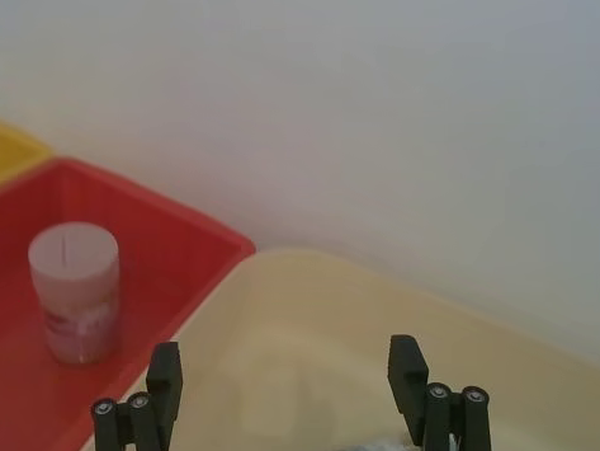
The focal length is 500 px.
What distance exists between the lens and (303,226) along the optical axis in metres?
0.41

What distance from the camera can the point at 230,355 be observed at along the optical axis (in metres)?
0.34

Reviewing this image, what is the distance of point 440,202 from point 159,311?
8.53 inches

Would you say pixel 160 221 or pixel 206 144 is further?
pixel 206 144

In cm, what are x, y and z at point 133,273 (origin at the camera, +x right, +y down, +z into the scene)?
(-13.0, 3.8, 38.3)

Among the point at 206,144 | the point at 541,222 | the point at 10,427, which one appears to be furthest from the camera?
the point at 206,144

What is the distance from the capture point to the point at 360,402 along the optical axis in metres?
0.34

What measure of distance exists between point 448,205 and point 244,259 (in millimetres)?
150

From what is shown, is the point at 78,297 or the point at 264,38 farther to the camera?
the point at 264,38

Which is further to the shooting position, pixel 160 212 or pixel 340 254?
pixel 340 254

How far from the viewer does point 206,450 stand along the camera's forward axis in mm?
290

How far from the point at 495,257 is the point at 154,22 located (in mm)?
304

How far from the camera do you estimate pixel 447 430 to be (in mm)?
136

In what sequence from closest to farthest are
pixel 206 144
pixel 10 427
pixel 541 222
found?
pixel 10 427 < pixel 541 222 < pixel 206 144

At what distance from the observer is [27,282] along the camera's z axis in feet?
1.16

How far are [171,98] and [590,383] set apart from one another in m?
0.35

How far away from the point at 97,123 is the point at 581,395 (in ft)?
1.41

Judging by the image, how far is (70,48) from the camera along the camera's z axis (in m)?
0.42

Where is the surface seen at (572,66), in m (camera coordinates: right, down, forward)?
(0.151, -0.088, 0.291)

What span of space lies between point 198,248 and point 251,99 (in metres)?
0.12

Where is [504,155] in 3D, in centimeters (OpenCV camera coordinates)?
(12.9, -4.4, 32.8)

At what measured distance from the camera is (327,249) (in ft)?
1.36

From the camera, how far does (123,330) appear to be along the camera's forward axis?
0.34m
